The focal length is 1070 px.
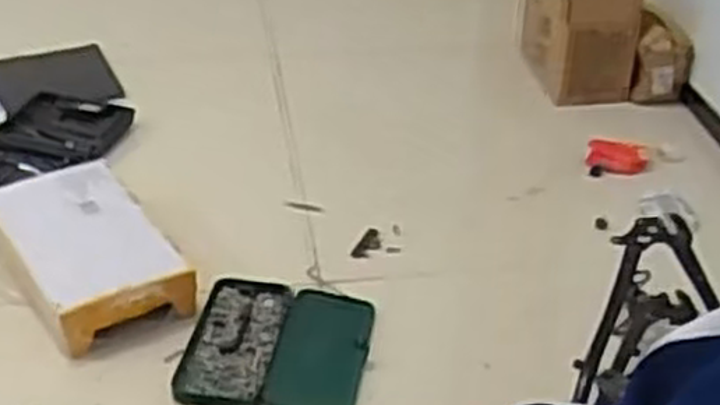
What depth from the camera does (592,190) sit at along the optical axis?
1.852 metres

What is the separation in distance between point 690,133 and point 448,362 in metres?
0.726

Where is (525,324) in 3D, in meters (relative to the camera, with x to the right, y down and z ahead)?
(0.246, 0.181, 1.593)

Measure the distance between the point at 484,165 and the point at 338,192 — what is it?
0.281 metres

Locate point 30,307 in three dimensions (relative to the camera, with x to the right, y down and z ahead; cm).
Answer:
(-48.3, 15.4, 156.7)

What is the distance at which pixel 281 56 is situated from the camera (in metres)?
2.200

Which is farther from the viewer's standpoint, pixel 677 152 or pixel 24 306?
pixel 677 152

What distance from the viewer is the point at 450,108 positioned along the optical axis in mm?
2066

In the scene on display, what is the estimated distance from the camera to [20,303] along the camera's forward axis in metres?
1.574

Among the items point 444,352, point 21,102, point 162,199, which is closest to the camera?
point 444,352

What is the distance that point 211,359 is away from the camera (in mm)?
1465

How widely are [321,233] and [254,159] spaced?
243 millimetres

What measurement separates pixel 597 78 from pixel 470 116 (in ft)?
0.923

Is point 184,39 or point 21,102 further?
point 184,39

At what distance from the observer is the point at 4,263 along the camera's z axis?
161.3 centimetres

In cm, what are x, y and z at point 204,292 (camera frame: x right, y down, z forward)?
(-23.2, 13.4, 159.7)

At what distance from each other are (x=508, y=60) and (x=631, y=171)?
0.464 m

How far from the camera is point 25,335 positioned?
1.522 m

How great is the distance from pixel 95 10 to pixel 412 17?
0.697 meters

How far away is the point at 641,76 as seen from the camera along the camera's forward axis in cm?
209.4

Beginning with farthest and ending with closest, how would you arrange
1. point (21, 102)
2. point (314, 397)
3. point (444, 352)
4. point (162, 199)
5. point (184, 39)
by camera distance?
1. point (184, 39)
2. point (21, 102)
3. point (162, 199)
4. point (444, 352)
5. point (314, 397)

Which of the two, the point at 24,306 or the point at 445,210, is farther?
the point at 445,210

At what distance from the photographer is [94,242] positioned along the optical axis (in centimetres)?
164.0
